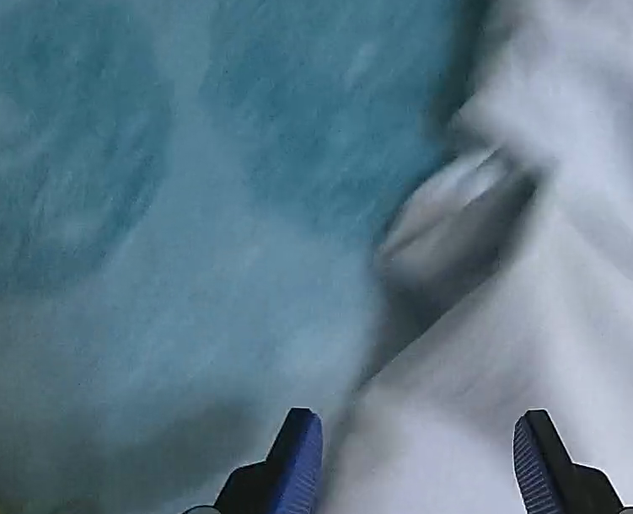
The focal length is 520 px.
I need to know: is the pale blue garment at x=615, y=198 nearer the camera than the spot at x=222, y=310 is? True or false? False
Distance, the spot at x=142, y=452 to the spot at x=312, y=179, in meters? About 0.099 m
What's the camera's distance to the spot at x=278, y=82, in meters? About 0.158 m
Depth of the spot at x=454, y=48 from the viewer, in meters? About 0.177 m
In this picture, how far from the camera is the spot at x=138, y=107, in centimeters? About 14.5 cm
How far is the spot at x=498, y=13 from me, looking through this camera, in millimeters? About 178 mm
